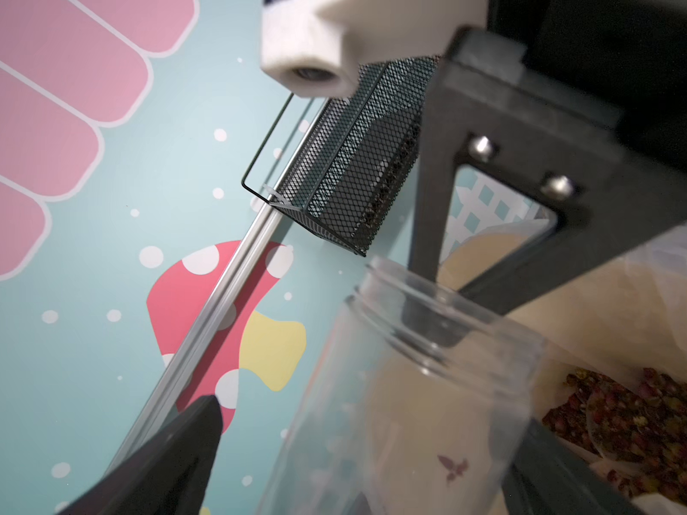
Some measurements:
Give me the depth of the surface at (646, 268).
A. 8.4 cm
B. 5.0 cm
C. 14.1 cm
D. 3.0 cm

C

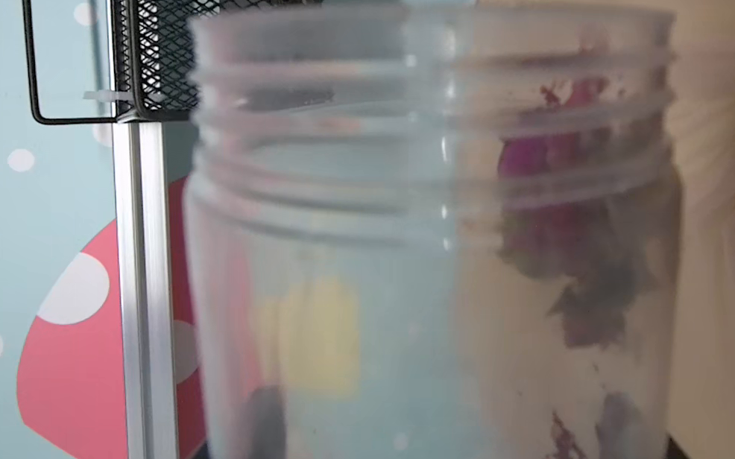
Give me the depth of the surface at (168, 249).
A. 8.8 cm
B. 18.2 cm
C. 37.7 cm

C

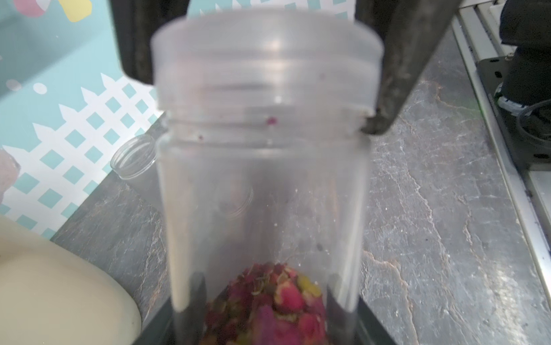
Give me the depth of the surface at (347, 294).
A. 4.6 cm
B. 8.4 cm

B

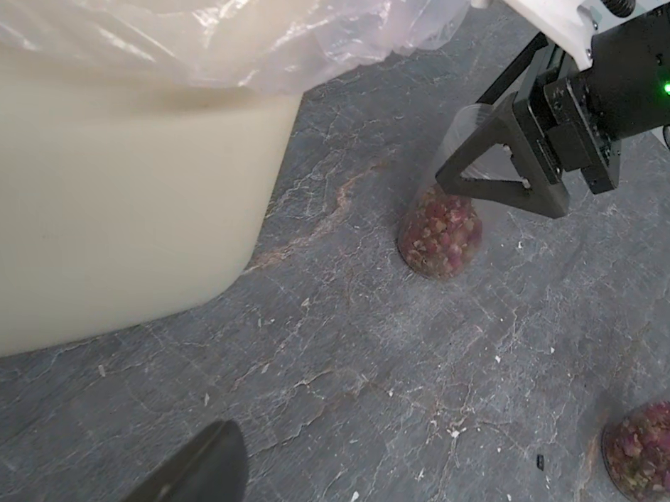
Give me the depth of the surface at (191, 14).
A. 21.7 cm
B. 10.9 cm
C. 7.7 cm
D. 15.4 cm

B

